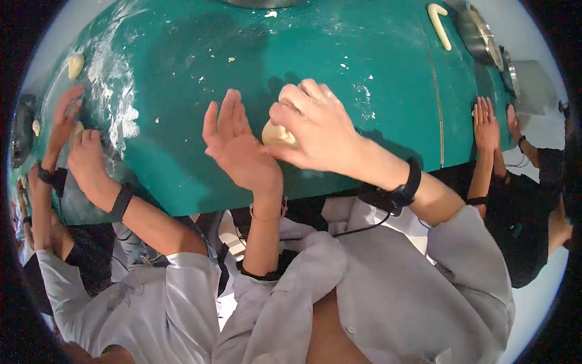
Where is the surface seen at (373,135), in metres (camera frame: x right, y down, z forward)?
(0.148, -0.077, 0.315)

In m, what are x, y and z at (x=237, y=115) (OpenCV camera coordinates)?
(-0.076, -0.086, 0.240)

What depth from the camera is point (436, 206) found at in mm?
220

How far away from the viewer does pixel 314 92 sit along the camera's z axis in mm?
210

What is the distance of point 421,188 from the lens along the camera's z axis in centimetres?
21.4

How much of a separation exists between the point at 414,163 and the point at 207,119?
1.269 feet

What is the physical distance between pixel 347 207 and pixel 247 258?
28.2cm

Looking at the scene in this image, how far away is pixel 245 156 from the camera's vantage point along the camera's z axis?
217 millimetres

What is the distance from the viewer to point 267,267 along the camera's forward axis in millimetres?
286

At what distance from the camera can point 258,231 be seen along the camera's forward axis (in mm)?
265

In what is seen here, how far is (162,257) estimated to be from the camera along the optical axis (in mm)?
275

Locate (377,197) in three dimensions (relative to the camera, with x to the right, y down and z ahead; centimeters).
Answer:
(13.3, 3.2, 27.3)

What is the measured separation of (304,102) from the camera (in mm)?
202

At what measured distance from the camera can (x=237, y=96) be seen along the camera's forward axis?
0.745ft
